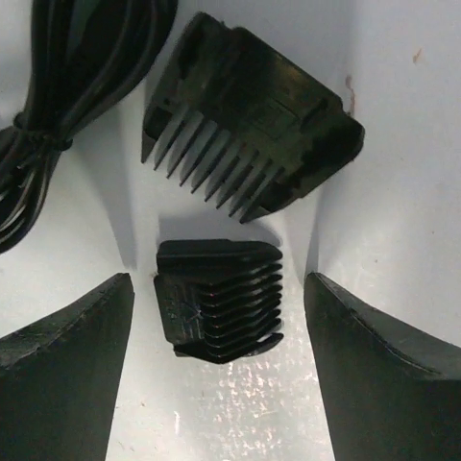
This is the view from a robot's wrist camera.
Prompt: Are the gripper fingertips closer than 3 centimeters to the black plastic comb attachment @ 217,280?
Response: Yes.

